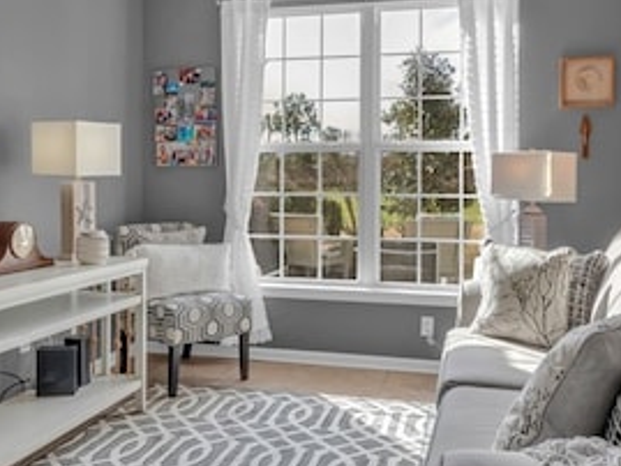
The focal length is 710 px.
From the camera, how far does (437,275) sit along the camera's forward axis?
14.5 feet

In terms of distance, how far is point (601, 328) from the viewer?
1586mm

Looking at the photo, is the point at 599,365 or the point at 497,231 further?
the point at 497,231

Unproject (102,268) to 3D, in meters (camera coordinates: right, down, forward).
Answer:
(-0.93, 0.15, 3.23)

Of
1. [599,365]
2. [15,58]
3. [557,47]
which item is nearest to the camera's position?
[599,365]

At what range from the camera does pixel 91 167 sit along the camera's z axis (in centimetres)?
330

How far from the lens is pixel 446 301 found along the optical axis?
429cm

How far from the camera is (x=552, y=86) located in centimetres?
409

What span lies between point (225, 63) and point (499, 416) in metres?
3.04

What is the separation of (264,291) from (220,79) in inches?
55.0

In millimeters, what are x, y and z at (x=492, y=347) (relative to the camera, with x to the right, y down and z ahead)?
(722, 441, 2887)

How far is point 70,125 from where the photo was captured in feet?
10.5

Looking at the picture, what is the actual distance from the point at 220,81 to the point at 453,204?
5.52ft

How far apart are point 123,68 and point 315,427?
253 cm

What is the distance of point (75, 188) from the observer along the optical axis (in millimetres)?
3365

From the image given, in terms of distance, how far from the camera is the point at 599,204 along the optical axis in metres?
4.11

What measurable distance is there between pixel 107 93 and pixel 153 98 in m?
0.47

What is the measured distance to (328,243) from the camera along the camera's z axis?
4.58m

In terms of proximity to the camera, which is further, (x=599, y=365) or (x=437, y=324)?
(x=437, y=324)

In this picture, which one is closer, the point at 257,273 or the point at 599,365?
the point at 599,365

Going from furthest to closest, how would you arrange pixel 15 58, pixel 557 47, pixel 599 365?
pixel 557 47, pixel 15 58, pixel 599 365

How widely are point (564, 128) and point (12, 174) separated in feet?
9.89

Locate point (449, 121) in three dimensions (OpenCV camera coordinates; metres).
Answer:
(0.85, -0.69, 4.32)
